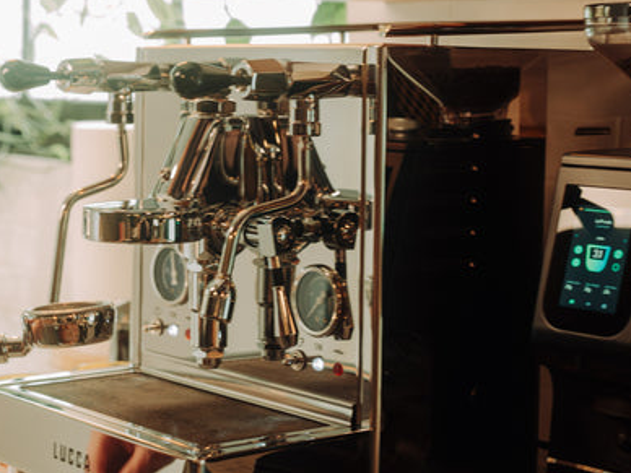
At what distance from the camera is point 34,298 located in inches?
104

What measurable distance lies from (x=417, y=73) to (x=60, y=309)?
38 cm

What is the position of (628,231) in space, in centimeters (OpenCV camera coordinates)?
(25, -1, 120)

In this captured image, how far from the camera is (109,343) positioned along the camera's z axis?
6.11ft

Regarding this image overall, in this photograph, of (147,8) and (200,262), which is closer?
(200,262)

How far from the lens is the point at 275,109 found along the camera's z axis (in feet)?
4.17

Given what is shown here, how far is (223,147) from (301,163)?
0.07 metres

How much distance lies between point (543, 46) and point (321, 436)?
1.72ft

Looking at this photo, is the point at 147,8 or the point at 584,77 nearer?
the point at 584,77

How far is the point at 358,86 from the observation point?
1.27 meters

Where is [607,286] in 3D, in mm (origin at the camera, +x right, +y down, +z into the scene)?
(232, 39, 1201)

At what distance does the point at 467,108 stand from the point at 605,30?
156 millimetres

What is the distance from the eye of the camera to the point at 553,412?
1279 mm

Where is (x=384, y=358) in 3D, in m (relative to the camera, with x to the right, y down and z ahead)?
(0.06, 0.11, 1.30)

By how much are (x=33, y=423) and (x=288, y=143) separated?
0.36 meters

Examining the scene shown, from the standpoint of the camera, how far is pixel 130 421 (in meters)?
1.29

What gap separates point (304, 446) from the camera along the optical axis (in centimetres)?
125

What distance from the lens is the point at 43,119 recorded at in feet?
8.73

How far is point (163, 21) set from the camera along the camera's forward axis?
224 centimetres

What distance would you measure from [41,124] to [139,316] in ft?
4.06
